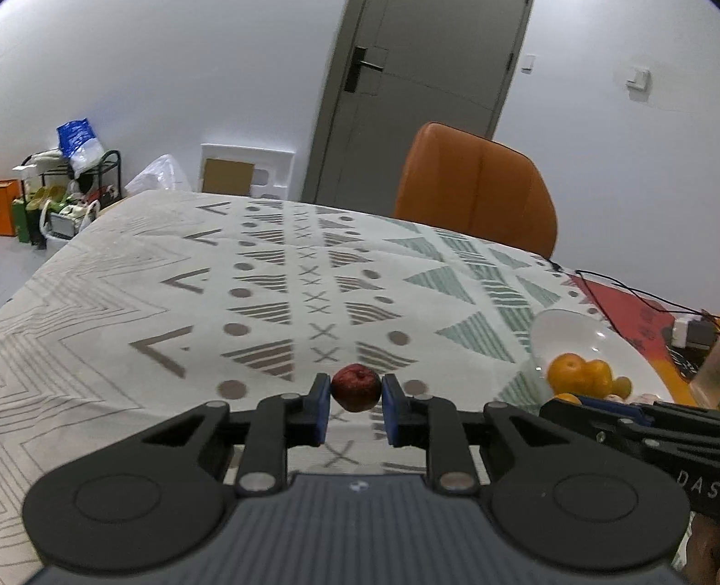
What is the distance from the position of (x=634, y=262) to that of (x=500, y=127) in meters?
1.07

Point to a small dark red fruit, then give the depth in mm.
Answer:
[356, 387], 136 mm

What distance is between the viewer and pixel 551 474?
5.5 cm

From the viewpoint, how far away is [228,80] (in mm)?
1273

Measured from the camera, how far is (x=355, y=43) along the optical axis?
125.7cm

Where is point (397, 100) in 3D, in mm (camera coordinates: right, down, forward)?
(178, -922, 1444)

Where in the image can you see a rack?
(63, 188)

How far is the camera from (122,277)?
249mm

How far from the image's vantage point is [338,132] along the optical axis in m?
1.50

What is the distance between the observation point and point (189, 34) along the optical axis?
3.565 feet

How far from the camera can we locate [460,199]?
76.1cm

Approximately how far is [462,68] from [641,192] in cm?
107.1

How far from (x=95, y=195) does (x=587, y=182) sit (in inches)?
85.10

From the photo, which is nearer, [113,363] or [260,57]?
[113,363]

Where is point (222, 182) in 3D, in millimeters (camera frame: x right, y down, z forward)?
(-660, -532, 1491)

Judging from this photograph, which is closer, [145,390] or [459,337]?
[145,390]

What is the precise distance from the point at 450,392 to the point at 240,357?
15.2 cm

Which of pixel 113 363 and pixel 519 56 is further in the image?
pixel 519 56

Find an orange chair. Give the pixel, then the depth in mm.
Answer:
(476, 190), 782 mm

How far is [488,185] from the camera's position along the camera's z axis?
780mm
